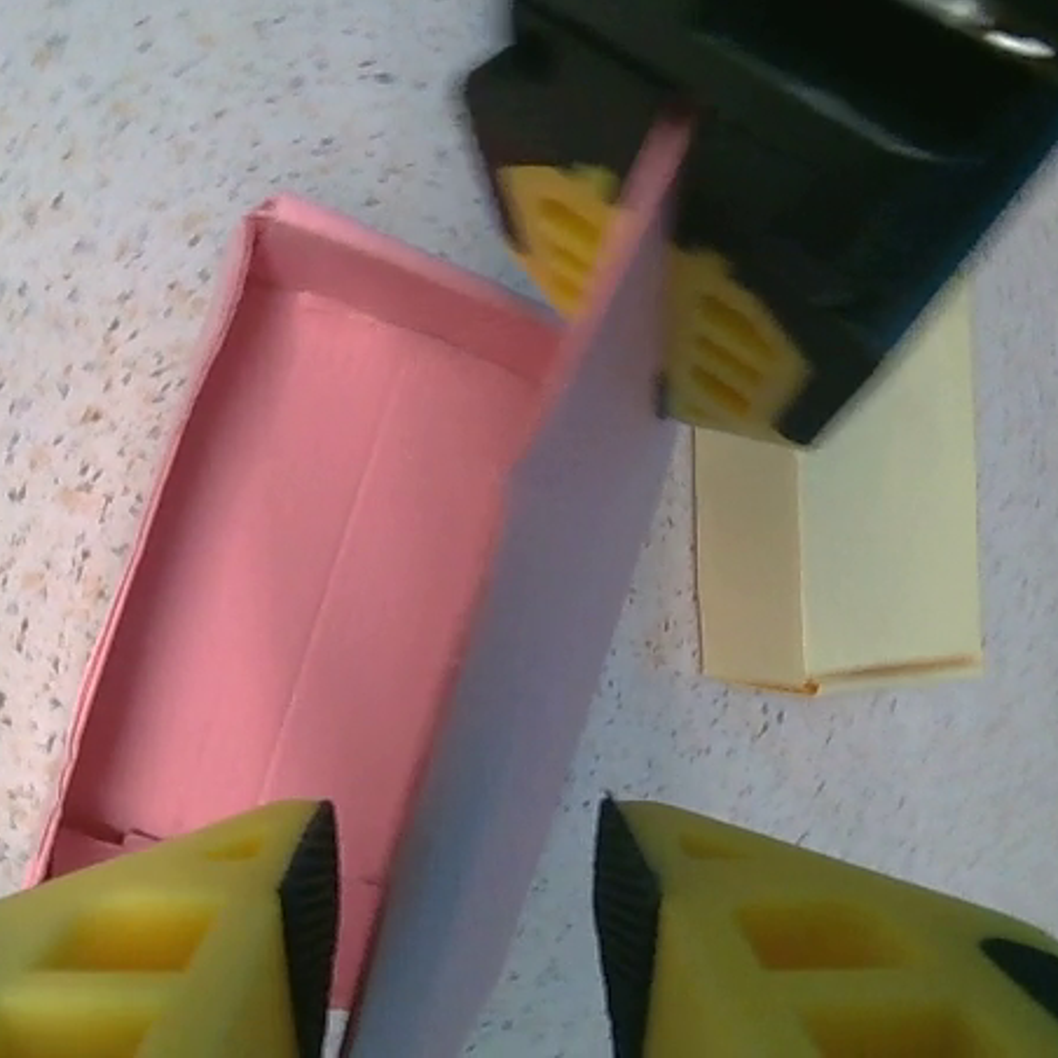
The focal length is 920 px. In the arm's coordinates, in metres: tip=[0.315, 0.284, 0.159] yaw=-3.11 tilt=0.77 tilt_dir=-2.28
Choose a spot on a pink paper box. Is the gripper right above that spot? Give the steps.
Pink paper box: pixel (396, 520)
Going straight down, the gripper lands at: (126, 694)
Error right in the image ≈ 0.065 m
Error up in the image ≈ 0.043 m
Image right, in the arm's axes = (cos(yaw), sin(yaw)) = (cos(-3.11), sin(-3.11)) = (-1.000, -0.032)
Image up, in the arm's axes = (-sin(yaw), cos(yaw)) = (0.032, -1.000)
Move = error right × image right + error up × image up = 0.065 × (-1.000, -0.032) + 0.043 × (0.032, -1.000) = (-0.064, -0.045) m
Goal = tip + move = (0.315, 0.284) + (-0.064, -0.045) = (0.251, 0.239) m
Length of the move = √((-0.064)² + (-0.045)²) = 0.078 m
Lined up (within 0.02 m)? 0.078 ≥ 0.02, so no
